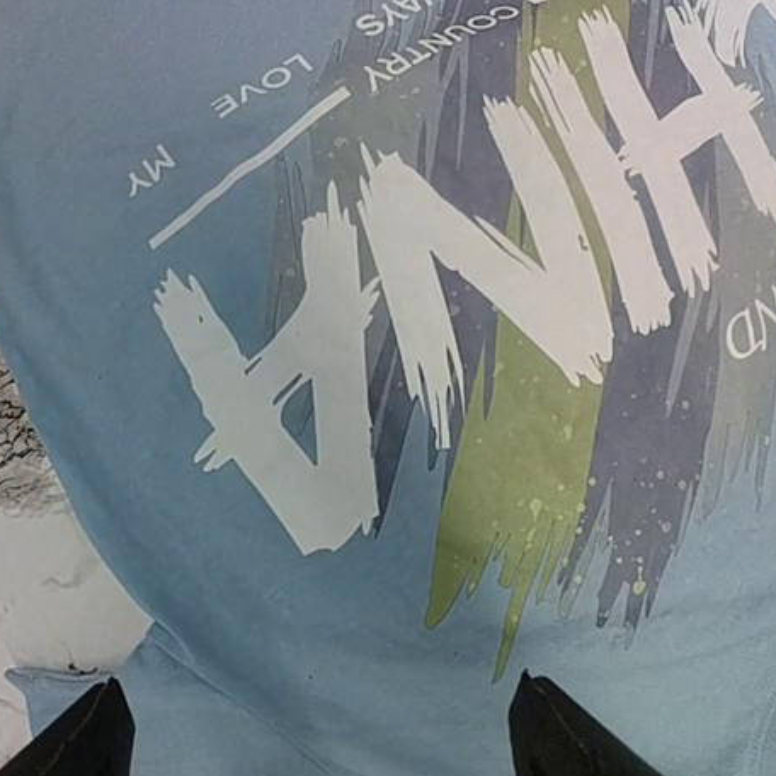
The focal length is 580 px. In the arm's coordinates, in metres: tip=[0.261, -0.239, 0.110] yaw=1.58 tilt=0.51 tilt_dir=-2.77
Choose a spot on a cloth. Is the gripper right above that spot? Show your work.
Cloth: at (419, 317)
Spot straight below the gripper: (378, 585)
Error right in the picture ≈ 0.016 m
Error up in the picture ≈ 0.091 m
Picture right, in the arm's axes = (cos(yaw), sin(yaw)) = (cos(1.58), sin(1.58)) = (-0.009, 1.000)
Picture up, in the arm's axes = (-sin(yaw), cos(yaw)) = (-1.000, -0.009)
Move = error right · picture right + error up · picture up = 0.016 · (-0.009, 1.000) + 0.091 · (-1.000, -0.009) = (-0.091, 0.015) m
Target = tip + move = (0.261, -0.239) + (-0.091, 0.015) = (0.170, -0.224) m
Length of the move = √((-0.091)² + 0.015²) = 0.092 m
Lined up (within 0.02 m)? 0.092 ≥ 0.02, so no
